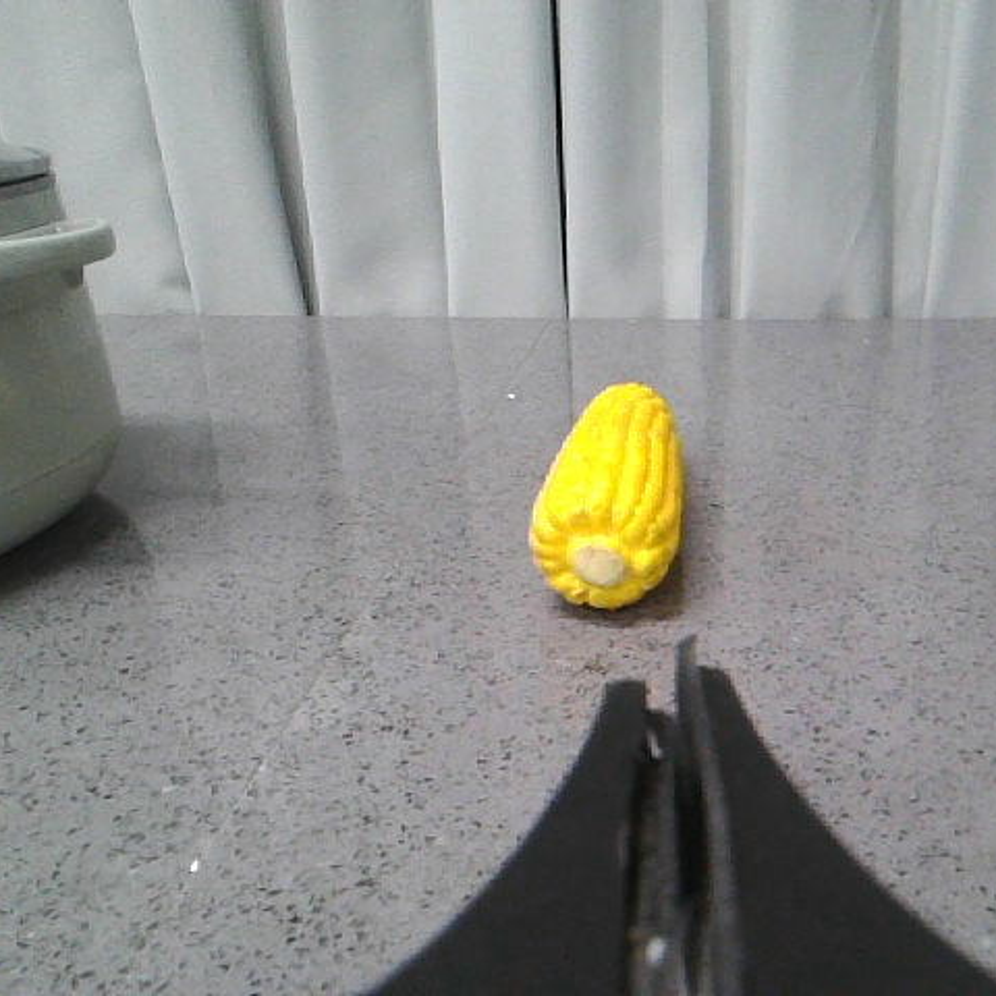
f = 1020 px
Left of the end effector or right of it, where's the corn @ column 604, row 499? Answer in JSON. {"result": "left"}
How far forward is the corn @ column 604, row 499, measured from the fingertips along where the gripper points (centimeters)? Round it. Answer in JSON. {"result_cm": 21}
